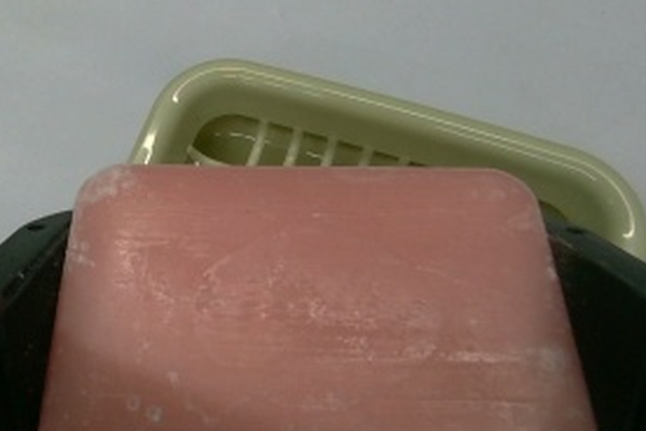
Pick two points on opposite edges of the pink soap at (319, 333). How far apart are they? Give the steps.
Real size ≈ 7.2 cm
Endpoints: (55, 333), (569, 333)
Size in the image = 569 - 55 = 514 px
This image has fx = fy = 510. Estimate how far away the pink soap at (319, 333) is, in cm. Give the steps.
Depth = focal length × real size / size in the image = 510 × 7.2 / 514 = 7.1 cm
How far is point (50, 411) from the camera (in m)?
0.068
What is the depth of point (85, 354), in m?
0.068
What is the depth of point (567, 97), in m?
0.162
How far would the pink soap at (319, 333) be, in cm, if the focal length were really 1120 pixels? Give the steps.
Depth = focal length × real size / size in the image = 1120 × 7.2 / 514 = 15.7 cm
